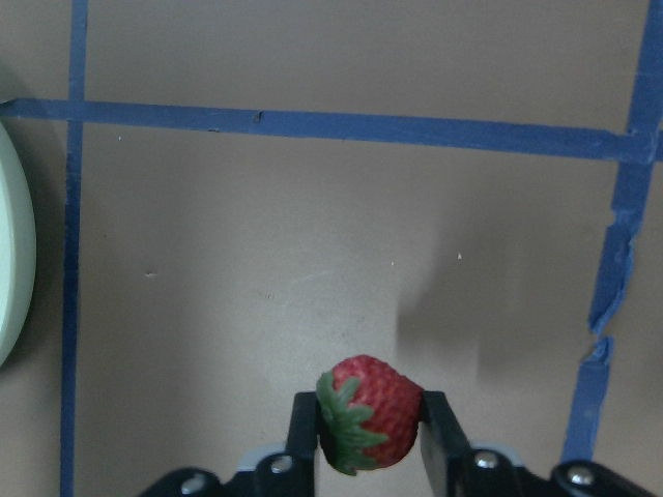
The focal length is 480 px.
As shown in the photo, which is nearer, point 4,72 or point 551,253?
point 551,253

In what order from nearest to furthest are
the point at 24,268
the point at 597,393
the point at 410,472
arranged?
the point at 597,393 → the point at 410,472 → the point at 24,268

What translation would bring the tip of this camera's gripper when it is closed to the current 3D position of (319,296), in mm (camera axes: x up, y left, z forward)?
(39, 18, 37)

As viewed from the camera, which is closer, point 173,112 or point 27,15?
point 173,112

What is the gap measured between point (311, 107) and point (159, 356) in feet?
0.447

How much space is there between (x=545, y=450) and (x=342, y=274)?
0.098 meters

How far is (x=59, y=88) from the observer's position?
231 millimetres

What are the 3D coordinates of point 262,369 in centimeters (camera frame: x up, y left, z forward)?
(-5.2, 3.1, 21.0)

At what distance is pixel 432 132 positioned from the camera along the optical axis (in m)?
0.175

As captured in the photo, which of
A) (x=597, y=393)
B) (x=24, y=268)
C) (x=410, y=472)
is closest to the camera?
(x=597, y=393)

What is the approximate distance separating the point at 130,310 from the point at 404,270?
136 mm

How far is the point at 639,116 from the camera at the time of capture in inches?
5.99

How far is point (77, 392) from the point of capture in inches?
9.85

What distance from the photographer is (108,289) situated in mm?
234

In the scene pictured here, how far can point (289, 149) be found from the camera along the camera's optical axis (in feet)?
0.638

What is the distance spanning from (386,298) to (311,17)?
0.113 m

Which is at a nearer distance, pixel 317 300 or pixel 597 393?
pixel 597 393

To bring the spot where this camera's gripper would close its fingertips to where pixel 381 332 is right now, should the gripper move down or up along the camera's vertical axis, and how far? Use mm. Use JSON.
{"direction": "up", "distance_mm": 25}

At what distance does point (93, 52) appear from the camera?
22.3 cm

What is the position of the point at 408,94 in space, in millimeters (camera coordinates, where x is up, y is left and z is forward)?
(57, -28, 176)

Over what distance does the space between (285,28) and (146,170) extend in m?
0.089

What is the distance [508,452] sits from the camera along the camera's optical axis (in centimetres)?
12.4

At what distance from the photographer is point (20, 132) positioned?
241 mm

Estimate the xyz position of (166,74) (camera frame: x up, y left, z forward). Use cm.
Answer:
(7.7, 7.3, 21.1)

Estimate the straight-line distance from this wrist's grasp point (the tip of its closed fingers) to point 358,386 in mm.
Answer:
24

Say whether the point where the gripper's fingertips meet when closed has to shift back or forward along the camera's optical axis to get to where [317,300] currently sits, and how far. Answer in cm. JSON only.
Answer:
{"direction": "forward", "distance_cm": 3.7}

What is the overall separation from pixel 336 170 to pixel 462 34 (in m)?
0.066
